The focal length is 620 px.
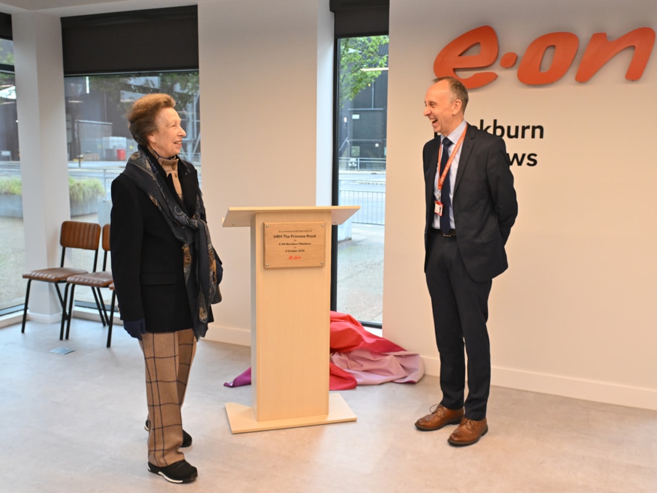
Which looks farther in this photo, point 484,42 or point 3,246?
point 3,246

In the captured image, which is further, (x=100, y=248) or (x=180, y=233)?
(x=100, y=248)

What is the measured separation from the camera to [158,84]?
19.0ft

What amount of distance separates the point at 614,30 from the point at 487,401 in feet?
8.11

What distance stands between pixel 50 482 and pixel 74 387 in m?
1.31

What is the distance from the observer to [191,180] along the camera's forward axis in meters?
3.12

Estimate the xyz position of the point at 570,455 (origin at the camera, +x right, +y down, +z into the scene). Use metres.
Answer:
(1.34, 1.15, 3.38)

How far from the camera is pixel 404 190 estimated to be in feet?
15.1

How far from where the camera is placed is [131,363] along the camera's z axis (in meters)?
4.84

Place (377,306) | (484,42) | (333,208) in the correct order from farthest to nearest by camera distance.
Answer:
1. (377,306)
2. (484,42)
3. (333,208)

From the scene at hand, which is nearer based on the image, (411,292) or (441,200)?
(441,200)

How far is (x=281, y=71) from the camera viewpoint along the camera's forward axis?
16.4 feet

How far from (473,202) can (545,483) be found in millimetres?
1483

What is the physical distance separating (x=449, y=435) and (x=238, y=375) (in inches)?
67.4

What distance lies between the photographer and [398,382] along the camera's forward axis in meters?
4.44

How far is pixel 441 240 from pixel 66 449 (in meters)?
2.39

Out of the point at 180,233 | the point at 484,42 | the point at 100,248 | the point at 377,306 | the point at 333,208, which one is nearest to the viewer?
the point at 180,233

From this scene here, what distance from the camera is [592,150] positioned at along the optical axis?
4034 millimetres

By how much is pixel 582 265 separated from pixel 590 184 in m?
0.54

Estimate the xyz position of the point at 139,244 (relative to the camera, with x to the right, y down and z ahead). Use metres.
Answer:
(-0.87, -0.01, 2.85)

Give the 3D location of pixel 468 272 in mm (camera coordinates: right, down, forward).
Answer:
(773, 145, 3396)

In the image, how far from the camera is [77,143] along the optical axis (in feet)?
20.3

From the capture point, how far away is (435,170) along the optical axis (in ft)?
11.6
